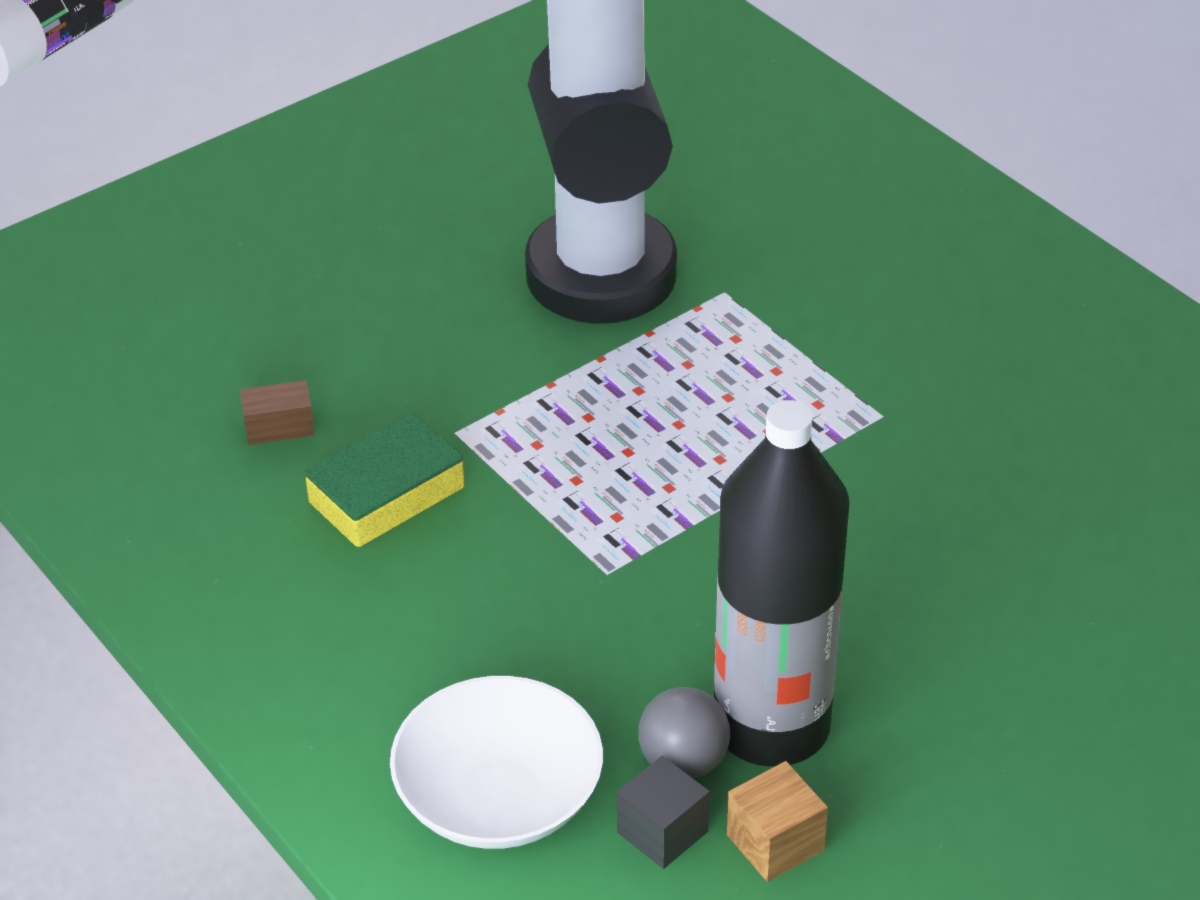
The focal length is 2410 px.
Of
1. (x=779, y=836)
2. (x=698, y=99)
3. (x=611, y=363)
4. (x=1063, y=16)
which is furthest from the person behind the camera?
(x=1063, y=16)

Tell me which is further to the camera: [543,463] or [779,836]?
[543,463]

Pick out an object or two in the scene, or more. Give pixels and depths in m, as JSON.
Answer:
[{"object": "bowl", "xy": [496, 761], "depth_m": 1.769}, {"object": "bottle", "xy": [780, 593], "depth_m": 1.639}]

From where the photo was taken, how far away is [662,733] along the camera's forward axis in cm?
172.0

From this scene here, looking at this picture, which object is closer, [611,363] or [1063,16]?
[611,363]

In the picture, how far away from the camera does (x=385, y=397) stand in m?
2.065

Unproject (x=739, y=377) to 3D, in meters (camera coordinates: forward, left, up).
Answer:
(2.078, -0.121, 0.063)

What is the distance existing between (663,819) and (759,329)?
0.585 meters

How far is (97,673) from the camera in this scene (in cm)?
272.9

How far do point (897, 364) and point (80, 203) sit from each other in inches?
30.91

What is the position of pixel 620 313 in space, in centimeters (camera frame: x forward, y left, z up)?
(212.1, -1.8, 12.0)

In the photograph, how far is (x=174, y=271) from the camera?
7.191 feet

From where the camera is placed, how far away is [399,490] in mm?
1930

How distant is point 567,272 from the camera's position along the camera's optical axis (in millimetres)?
2129

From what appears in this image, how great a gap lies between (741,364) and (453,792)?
523 millimetres

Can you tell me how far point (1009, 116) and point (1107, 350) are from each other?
4.751 ft

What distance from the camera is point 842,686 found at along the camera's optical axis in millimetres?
1823

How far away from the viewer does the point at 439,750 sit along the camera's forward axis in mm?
1762
